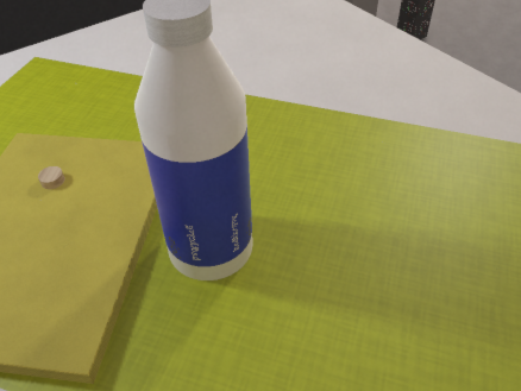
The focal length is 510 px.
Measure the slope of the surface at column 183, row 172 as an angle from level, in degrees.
90
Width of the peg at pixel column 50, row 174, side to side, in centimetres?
1.7
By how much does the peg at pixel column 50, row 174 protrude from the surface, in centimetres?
0.7
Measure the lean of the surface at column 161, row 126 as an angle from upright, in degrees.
23
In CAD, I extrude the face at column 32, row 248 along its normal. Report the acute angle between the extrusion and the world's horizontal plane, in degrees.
90
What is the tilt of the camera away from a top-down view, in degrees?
43
